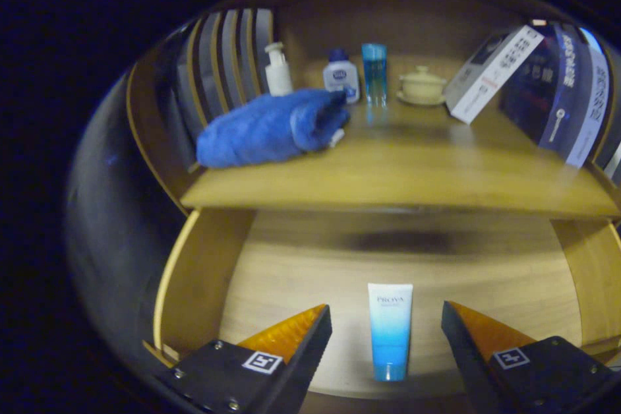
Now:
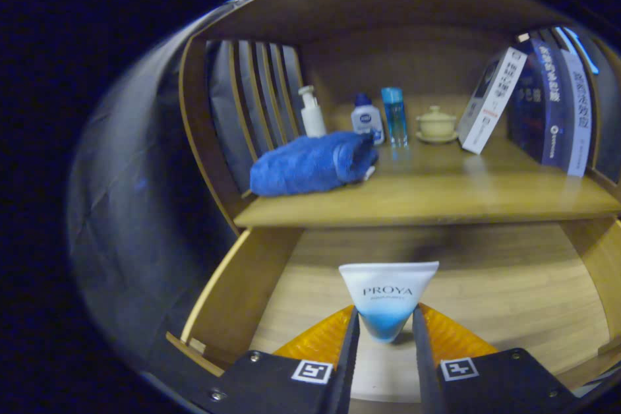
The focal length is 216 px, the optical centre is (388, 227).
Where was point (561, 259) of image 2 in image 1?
[544, 250]
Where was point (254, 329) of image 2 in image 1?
[219, 318]
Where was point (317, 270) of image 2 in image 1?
[278, 248]
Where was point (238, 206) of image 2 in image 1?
[183, 183]
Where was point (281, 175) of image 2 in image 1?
[230, 145]
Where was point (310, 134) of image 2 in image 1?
[273, 92]
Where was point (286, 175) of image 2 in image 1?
[235, 144]
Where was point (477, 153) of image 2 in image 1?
[467, 123]
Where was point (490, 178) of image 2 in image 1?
[478, 156]
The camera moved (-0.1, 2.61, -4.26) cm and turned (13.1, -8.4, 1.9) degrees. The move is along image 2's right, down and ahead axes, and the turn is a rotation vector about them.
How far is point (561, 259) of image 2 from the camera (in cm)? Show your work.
Match in image 1: (544, 250)
Lens distortion: too large to triangulate
Depth by eye ~ 24.8 cm
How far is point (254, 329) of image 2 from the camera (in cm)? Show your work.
Match in image 1: (219, 318)
Lens distortion: too large to triangulate
Depth by eye ~ 22.4 cm
